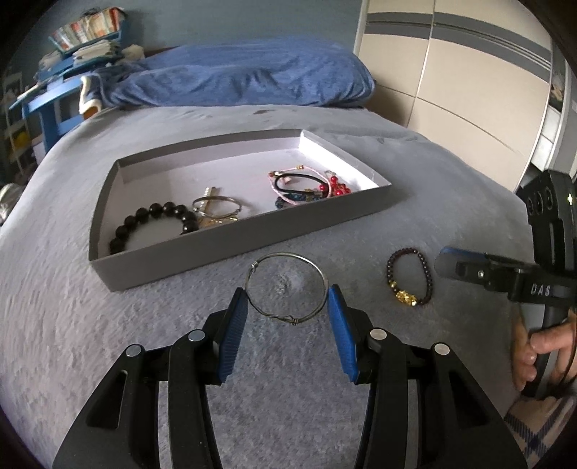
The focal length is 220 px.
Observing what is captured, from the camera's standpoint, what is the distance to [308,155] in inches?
13.11

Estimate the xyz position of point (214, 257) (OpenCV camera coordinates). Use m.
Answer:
(-0.054, 0.014, 0.157)

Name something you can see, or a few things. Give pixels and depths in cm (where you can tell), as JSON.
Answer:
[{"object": "black bead bracelet", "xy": [155, 222]}, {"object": "grey tray", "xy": [202, 252], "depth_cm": 14.7}, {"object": "silver wire bangle", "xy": [286, 288]}, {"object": "blue blanket", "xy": [237, 75], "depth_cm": 73.1}, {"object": "wardrobe", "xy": [468, 83]}]

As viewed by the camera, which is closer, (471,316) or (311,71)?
(471,316)

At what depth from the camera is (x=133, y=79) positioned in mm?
571

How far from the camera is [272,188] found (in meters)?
0.250

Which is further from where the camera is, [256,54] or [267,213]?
[256,54]

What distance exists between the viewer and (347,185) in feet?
0.907

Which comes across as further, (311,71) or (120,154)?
(311,71)

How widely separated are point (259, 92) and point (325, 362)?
96.9 centimetres

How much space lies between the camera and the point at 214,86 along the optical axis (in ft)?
2.351

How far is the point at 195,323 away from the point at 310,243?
0.113 metres

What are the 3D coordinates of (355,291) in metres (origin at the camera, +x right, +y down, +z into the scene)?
(0.050, 0.040, 0.158)

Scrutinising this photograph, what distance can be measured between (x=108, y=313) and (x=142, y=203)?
134mm

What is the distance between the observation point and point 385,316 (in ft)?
0.469

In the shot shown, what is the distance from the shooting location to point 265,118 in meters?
0.516

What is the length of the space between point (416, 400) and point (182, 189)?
0.291 metres

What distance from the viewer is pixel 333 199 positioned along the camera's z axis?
18.3 cm
